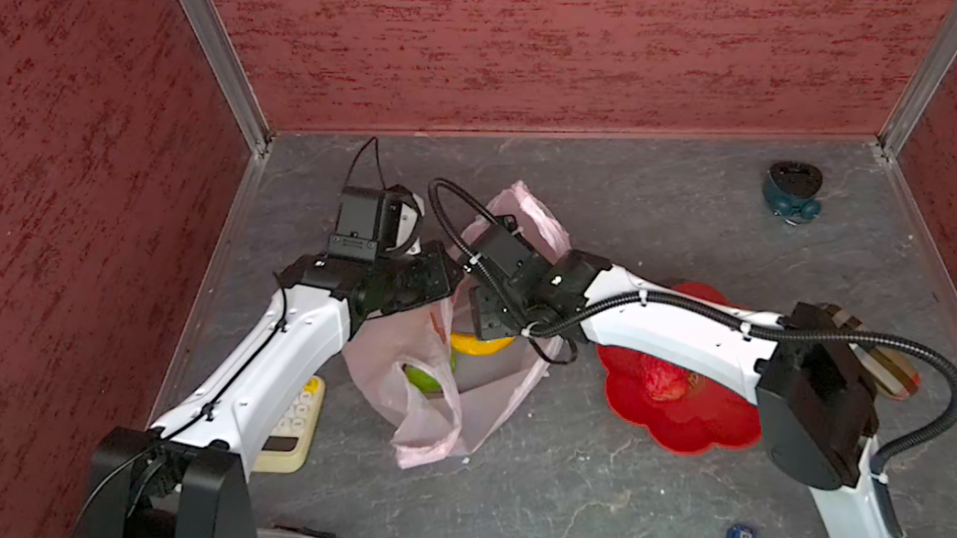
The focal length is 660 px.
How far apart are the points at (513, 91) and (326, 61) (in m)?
0.325
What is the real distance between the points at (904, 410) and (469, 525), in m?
0.603
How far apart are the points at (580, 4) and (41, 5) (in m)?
0.693
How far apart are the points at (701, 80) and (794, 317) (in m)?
0.716
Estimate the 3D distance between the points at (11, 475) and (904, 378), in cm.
107.9
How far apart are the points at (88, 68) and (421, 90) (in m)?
0.506
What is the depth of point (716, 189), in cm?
116.5
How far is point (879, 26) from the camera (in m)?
1.091
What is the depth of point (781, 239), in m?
1.103
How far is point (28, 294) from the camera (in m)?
0.721
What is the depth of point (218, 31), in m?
1.079
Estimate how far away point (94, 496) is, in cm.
42.3
